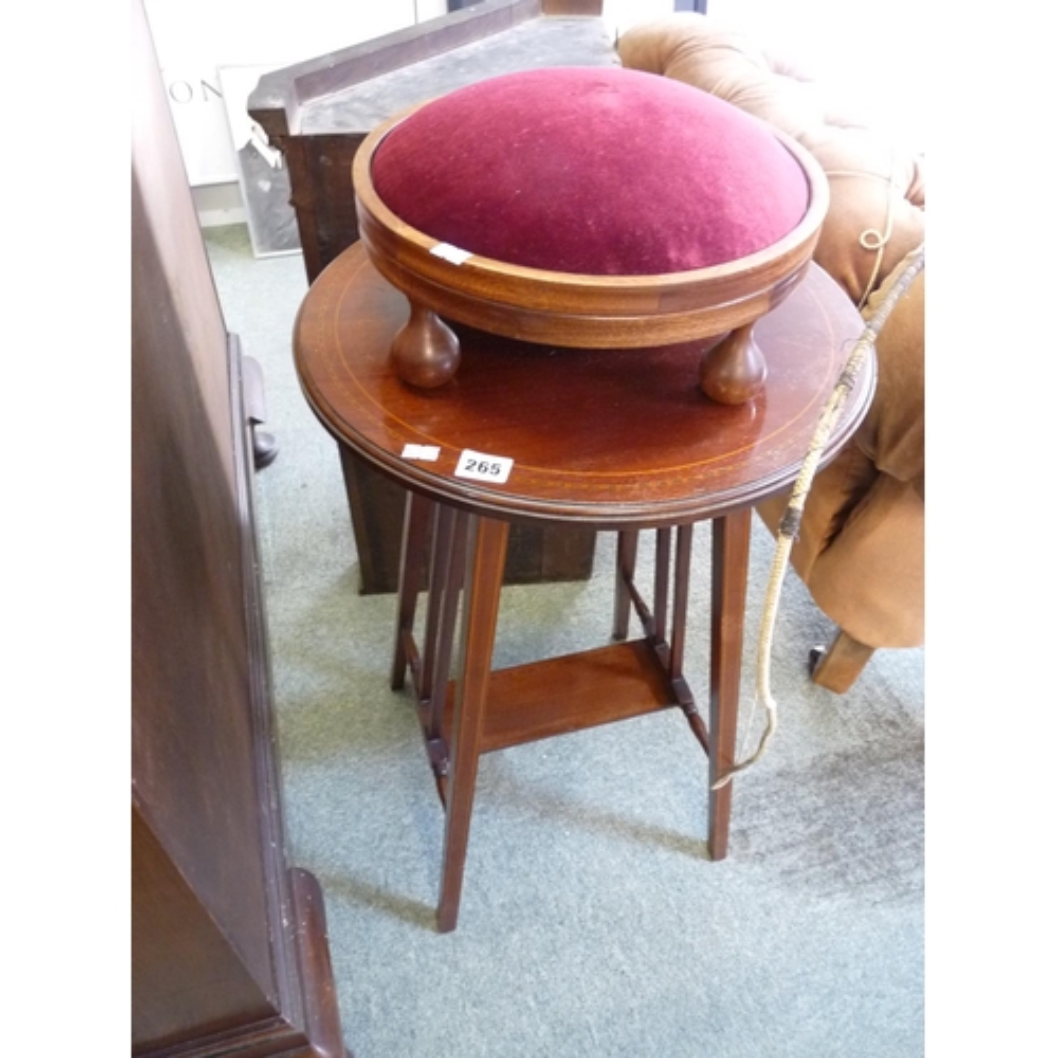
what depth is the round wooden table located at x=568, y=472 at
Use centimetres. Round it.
98 centimetres
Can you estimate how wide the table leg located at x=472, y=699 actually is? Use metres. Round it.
0.03 metres
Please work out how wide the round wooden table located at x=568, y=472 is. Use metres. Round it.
0.50 metres
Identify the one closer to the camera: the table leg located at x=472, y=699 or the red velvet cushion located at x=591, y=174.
the red velvet cushion
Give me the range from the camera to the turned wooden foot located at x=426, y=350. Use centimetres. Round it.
102 centimetres
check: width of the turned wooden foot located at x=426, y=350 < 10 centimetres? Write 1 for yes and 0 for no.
1
